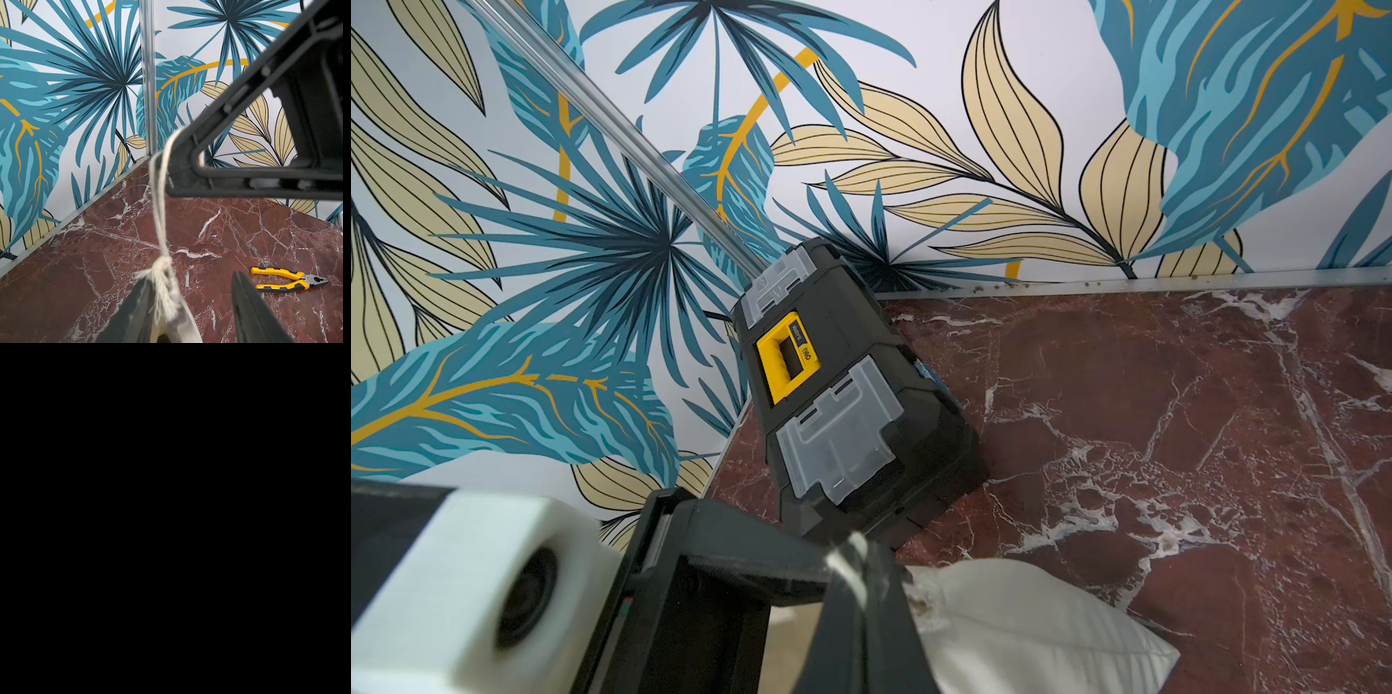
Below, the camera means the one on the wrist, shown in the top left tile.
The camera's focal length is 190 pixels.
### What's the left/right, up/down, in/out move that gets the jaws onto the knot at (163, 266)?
left by 0.6 inches, up by 0.1 inches, forward by 0.2 inches

